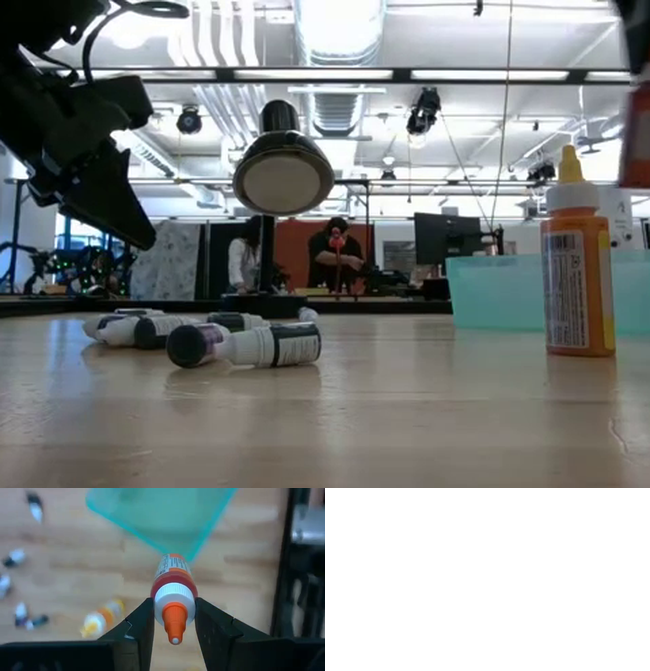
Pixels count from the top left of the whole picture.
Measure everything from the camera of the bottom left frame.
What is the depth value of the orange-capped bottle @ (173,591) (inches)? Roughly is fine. Roughly 4 inches from the viewpoint.
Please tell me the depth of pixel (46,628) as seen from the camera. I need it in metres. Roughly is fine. I'd estimate 0.35 metres.
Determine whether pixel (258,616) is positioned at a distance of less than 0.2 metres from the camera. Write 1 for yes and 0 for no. 0
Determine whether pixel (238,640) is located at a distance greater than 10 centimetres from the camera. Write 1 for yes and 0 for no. 0
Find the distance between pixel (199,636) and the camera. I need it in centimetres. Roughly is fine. Looks like 10 centimetres.
